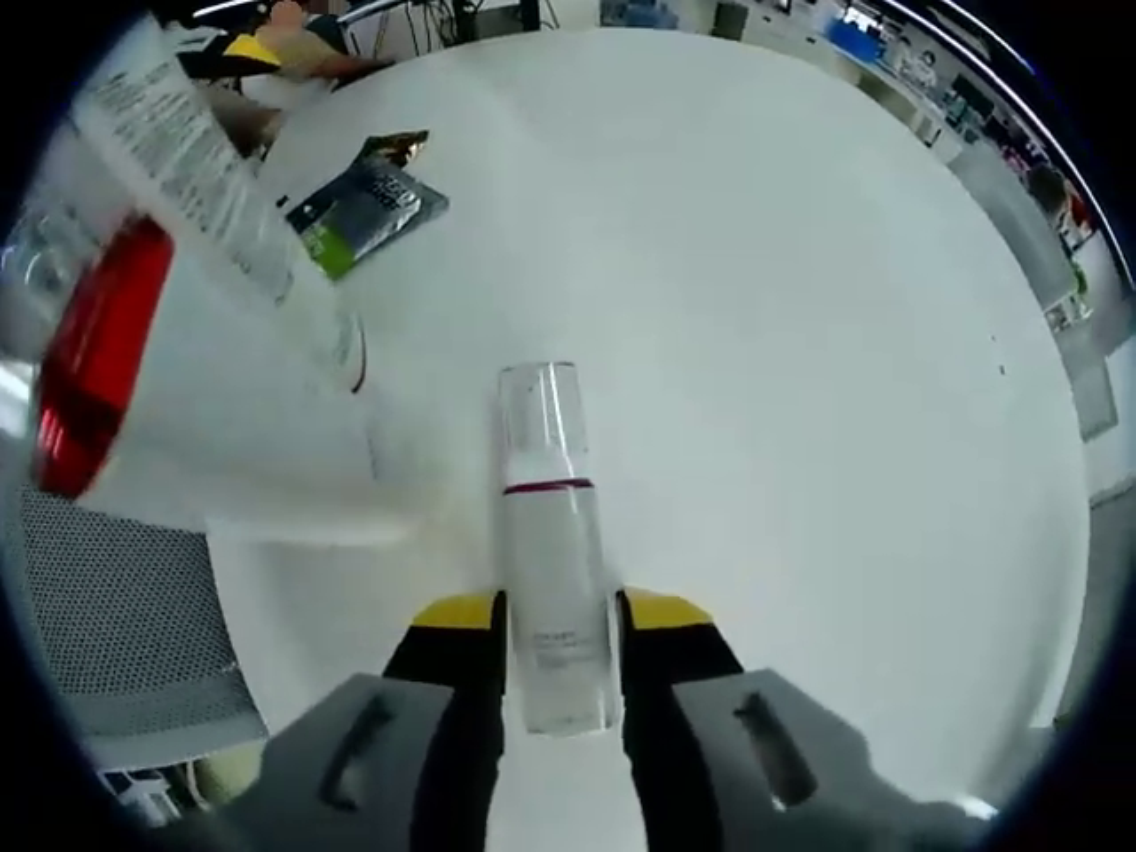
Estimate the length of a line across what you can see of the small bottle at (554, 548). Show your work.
True span ~ 2.8 cm
Opposite edges: (503, 554), (598, 544)
Span in the image = sqrt((598 - 503)**2 + (554 - 544)**2) = 96 px
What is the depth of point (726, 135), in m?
0.210
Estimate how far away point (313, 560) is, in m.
0.125
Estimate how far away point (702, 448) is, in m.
0.138
